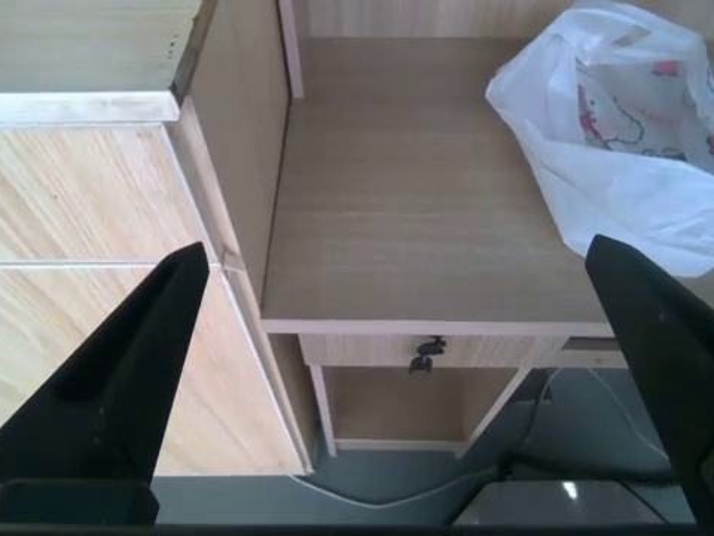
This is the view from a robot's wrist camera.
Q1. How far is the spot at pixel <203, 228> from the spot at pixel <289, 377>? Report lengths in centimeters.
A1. It's about 34.1 centimeters.

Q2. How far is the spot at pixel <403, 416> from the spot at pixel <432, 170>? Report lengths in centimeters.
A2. It's about 57.8 centimeters.

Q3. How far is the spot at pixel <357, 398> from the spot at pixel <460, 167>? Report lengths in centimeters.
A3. It's about 58.0 centimeters.

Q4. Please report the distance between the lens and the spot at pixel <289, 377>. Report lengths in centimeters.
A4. It's 62.4 centimeters away.

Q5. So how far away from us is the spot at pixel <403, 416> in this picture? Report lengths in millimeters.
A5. Depth: 982 millimeters.

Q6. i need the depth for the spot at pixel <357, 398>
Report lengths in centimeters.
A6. Approximately 99.5 centimeters.

